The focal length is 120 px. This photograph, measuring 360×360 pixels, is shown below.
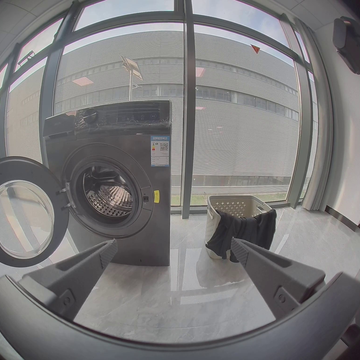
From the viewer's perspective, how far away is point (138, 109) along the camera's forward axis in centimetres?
36.4

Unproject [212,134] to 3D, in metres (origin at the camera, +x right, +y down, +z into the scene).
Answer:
(0.299, -0.412, 1.055)

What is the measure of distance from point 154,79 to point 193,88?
373mm

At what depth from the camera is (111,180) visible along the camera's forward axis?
494mm

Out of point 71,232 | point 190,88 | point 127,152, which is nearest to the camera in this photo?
point 127,152

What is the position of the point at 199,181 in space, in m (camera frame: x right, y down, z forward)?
(0.193, 0.015, 1.184)

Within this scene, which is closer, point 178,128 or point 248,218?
point 248,218

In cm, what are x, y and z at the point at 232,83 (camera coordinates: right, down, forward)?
(50.0, -89.0, 90.4)

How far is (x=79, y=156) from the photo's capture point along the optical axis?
38.9cm

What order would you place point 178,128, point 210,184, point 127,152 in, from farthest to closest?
1. point 210,184
2. point 178,128
3. point 127,152

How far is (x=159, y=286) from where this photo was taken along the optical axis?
503 mm

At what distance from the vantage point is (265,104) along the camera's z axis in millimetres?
991

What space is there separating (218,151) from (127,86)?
101.6 centimetres

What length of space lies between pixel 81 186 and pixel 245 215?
105.6 cm

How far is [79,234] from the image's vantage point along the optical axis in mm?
501

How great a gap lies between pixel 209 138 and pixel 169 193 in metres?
0.793

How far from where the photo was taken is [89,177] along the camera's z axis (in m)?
0.476

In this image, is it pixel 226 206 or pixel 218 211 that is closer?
pixel 218 211

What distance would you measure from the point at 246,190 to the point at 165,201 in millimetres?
1120

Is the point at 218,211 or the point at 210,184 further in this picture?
the point at 210,184

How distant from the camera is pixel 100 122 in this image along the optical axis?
0.353m

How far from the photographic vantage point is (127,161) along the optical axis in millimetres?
417

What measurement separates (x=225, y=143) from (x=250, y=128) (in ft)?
1.024
